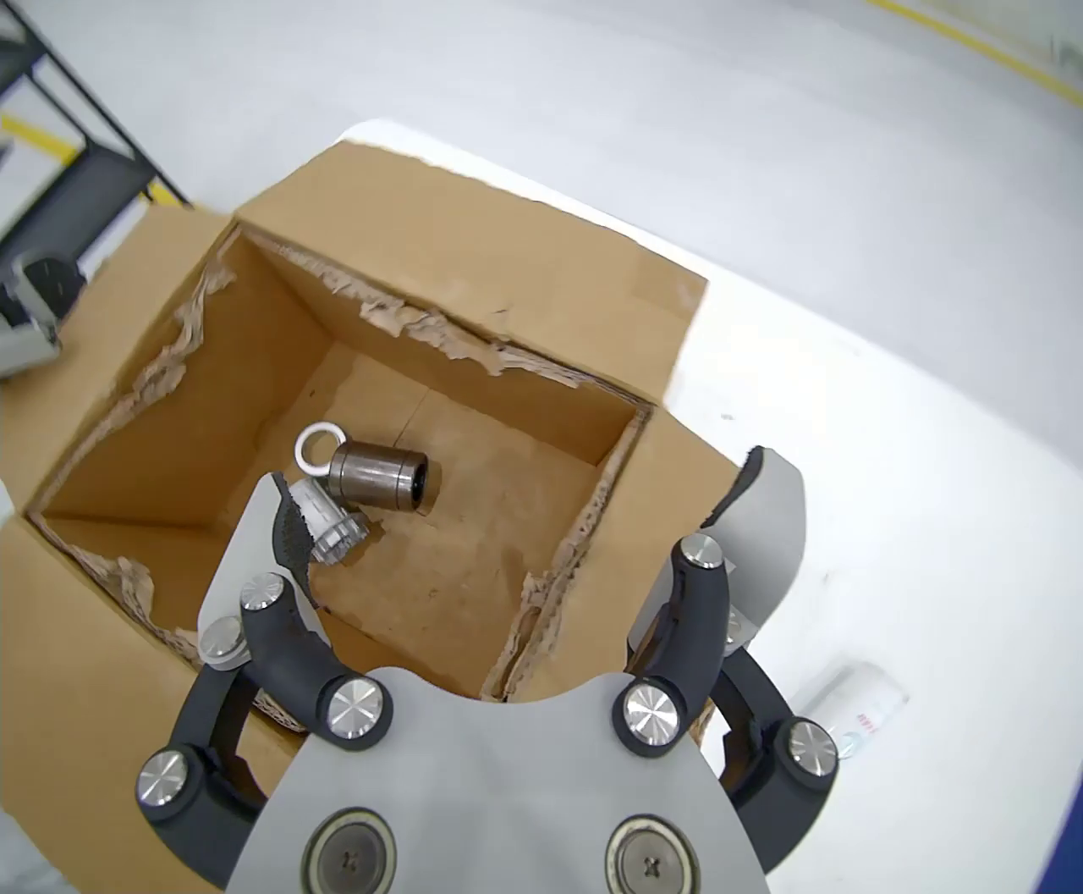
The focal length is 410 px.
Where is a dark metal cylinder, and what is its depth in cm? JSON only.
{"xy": [366, 473], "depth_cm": 32.7}
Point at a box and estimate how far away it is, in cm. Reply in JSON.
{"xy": [408, 302], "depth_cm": 24.7}
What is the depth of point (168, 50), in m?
1.689
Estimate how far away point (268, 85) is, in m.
1.555
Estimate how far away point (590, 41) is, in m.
1.501
